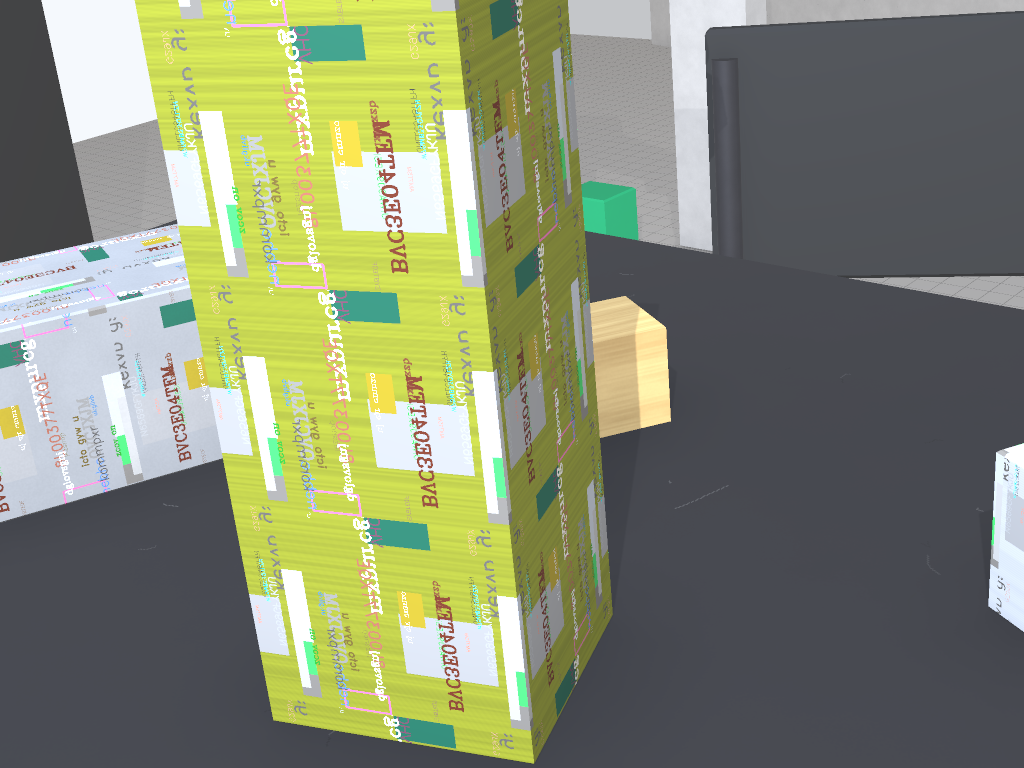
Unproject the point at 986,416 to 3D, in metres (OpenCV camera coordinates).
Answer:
(0.167, 0.011, 0.507)

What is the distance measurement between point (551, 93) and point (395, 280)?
0.204 feet

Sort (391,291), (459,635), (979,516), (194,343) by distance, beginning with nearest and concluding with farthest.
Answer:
(391,291) < (459,635) < (979,516) < (194,343)

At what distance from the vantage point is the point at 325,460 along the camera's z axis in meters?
0.339

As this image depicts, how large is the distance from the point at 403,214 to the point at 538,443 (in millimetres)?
70

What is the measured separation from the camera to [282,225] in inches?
12.45

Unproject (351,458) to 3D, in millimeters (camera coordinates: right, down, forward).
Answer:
(-38, 17, 336)

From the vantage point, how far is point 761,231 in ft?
5.209

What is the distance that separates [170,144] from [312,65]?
0.137ft

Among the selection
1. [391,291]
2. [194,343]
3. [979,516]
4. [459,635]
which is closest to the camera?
[391,291]

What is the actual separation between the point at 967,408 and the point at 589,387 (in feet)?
0.646

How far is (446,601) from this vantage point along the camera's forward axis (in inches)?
13.55

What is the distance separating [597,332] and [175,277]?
0.152 m

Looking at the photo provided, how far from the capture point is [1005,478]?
0.379 metres

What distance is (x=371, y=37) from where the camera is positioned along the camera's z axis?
29.0 centimetres

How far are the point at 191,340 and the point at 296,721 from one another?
177 mm

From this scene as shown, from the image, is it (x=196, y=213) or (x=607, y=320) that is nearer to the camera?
(x=196, y=213)

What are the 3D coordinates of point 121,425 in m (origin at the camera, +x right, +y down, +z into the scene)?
(-0.138, 0.015, 0.509)

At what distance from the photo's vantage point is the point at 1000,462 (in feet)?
1.246

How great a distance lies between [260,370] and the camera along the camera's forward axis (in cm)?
33.5

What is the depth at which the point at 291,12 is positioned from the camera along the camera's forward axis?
0.965 feet

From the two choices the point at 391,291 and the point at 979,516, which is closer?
the point at 391,291

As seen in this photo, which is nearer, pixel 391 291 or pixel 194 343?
pixel 391 291
